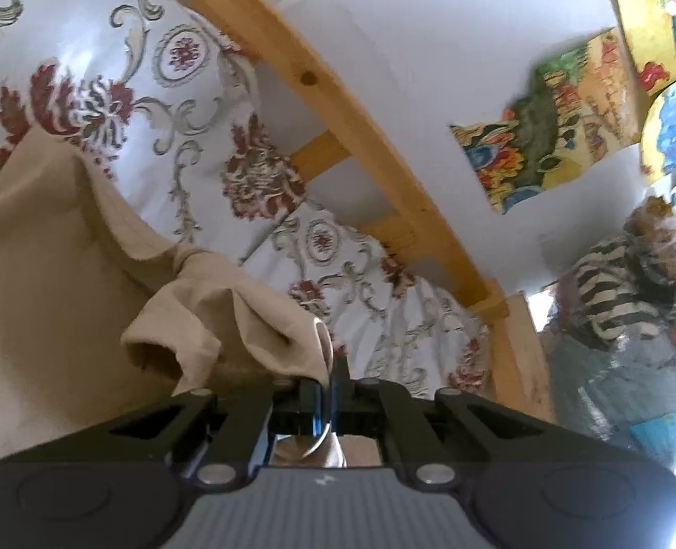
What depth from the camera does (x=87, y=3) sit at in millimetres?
194

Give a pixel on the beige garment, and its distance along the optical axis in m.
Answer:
(36,289), 0.199 m

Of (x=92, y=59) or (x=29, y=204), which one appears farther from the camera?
(x=92, y=59)

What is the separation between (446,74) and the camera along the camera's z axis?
48.9 centimetres

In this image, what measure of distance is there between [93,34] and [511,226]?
774 mm

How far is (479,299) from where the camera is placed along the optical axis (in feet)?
2.620

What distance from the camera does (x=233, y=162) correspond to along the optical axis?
439mm

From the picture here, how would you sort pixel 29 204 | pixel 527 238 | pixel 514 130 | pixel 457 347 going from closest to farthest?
pixel 29 204
pixel 514 130
pixel 457 347
pixel 527 238

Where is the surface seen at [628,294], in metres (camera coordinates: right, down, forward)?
(0.546, 0.036, 0.543)

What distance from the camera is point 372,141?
0.507 meters

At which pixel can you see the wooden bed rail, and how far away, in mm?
(322,83), 438 mm

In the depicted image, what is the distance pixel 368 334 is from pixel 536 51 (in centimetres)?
51.5

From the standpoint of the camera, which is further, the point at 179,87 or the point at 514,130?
the point at 514,130

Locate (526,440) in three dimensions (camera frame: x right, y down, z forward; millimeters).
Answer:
(39, 34, 64)

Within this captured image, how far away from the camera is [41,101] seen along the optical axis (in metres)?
0.186

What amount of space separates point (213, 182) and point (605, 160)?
725mm

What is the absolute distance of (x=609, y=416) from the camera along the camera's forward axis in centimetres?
49.1

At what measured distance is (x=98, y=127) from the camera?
25.5 centimetres

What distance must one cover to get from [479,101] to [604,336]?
46.9 cm
